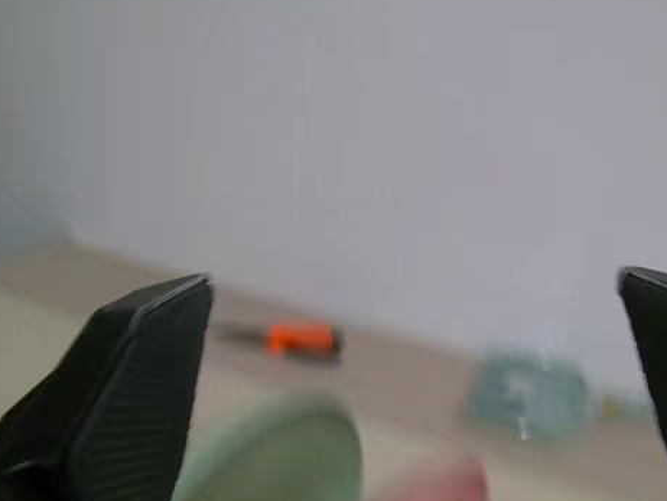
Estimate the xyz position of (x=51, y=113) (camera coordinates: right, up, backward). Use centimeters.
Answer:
(-43.6, 21.3, -90.2)

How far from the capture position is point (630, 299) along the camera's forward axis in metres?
0.093

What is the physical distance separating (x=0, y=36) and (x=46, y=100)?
0.122 metres

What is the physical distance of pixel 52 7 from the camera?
853 millimetres

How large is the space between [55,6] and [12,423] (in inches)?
37.43

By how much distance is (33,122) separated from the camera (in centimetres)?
92.1

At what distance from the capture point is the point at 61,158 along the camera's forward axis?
36.11 inches

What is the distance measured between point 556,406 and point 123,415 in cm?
57.1

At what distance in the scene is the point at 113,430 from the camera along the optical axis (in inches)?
2.56

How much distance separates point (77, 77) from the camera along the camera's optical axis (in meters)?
0.867

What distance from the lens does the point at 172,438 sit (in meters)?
0.082

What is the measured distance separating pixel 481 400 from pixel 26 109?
0.813m

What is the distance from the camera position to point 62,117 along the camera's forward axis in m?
0.895

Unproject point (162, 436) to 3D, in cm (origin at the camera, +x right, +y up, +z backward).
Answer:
(-2.3, -2.5, -7.8)

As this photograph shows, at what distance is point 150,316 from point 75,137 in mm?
919

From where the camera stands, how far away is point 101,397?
6.3 cm

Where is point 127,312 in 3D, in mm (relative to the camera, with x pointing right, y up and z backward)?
(-26, -8, -74)
